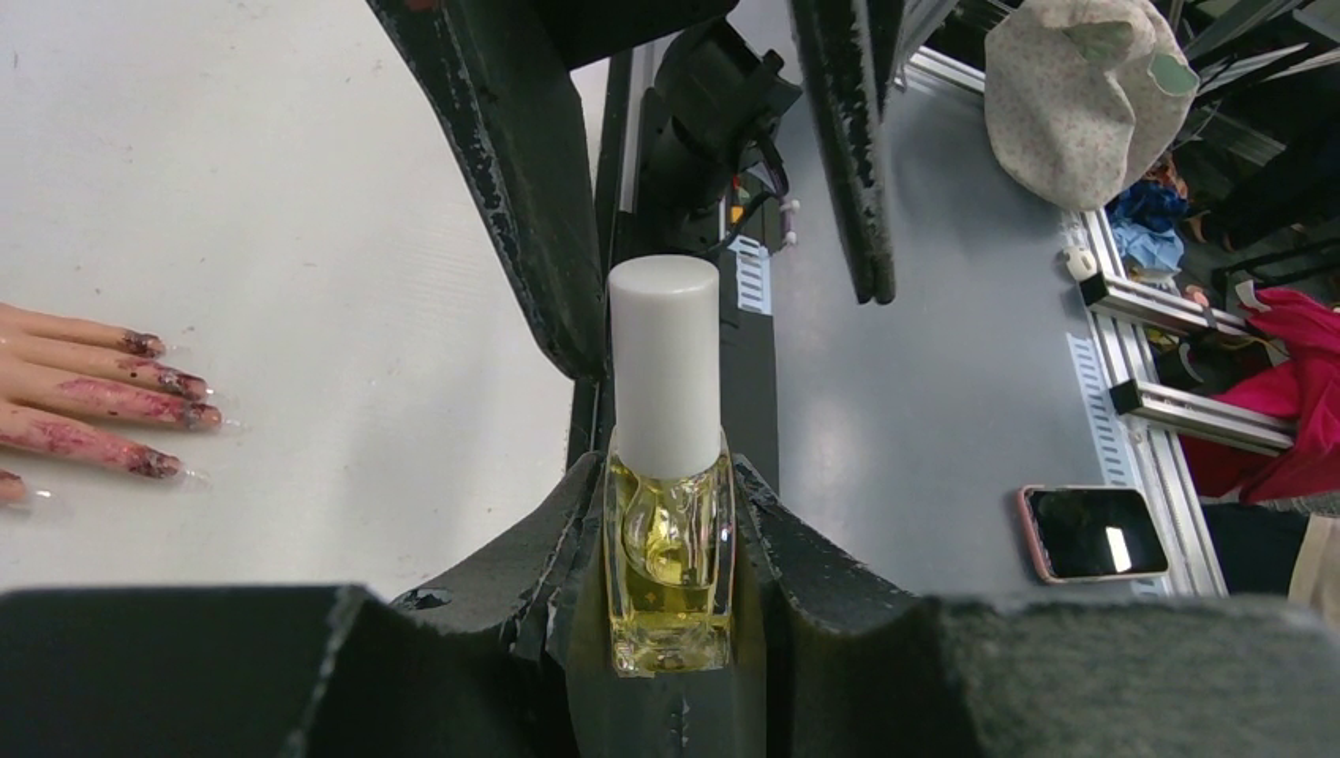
To turn away from the phone, should the wrist camera pan left or right?
A: right
B: left
B: left
Suppose a robot labels objects in order along a horizontal pass, and the phone gets a later label than the white cap located at column 662, row 285. Did it start at the right or left?
A: right
B: left
B: left
If a sonar at the camera pinged, whose echo would come back last, the white cap located at column 662, row 285 or the phone?
A: the white cap
B: the phone
B: the phone
First claim: the white cap located at column 662, row 285 is closer to the camera than the phone. Second claim: the phone is closer to the camera than the white cap located at column 662, row 285. Which should be accepted, the second claim or the first claim?
A: the first claim
B: the second claim
A: the first claim
